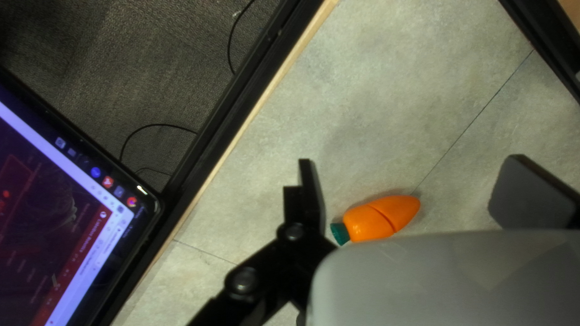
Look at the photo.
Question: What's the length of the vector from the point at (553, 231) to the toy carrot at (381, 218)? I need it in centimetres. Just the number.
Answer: 18.8

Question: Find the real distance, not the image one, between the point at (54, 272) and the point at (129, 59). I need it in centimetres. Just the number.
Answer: 82.6

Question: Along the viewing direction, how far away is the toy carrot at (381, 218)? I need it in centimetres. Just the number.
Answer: 27.0

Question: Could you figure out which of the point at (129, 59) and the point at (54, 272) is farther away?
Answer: point at (129, 59)

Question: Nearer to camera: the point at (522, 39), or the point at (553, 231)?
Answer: point at (553, 231)

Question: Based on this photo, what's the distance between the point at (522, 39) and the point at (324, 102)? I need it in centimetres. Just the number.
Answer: 17.0

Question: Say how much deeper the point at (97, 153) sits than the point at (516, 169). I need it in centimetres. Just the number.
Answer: 9.8

